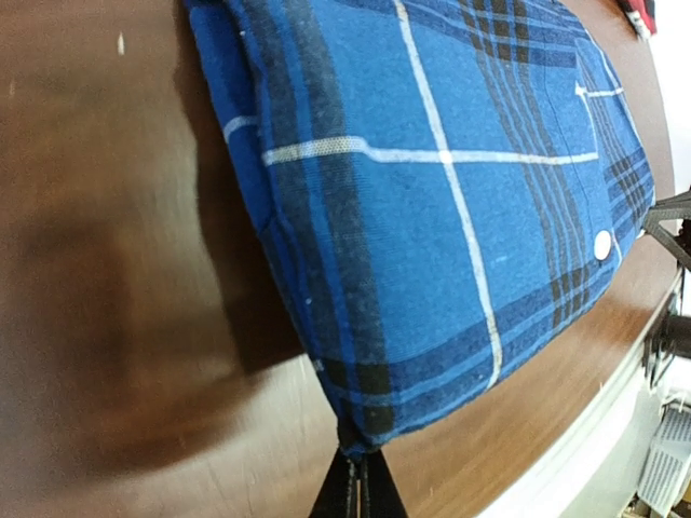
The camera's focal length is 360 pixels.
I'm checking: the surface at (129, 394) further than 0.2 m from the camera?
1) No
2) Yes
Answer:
1
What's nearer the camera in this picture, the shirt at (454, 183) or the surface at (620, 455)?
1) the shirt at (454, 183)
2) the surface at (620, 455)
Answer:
1
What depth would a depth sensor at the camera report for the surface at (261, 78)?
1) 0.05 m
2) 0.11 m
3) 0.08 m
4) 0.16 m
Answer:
3
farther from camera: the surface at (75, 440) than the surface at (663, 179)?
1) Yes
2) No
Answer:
2
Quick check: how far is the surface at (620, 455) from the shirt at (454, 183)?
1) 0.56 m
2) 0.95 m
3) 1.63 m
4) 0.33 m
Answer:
1
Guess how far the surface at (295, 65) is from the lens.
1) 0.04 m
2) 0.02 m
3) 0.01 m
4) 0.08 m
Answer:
4
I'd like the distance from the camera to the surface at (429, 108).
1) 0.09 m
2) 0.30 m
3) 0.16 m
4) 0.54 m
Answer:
1
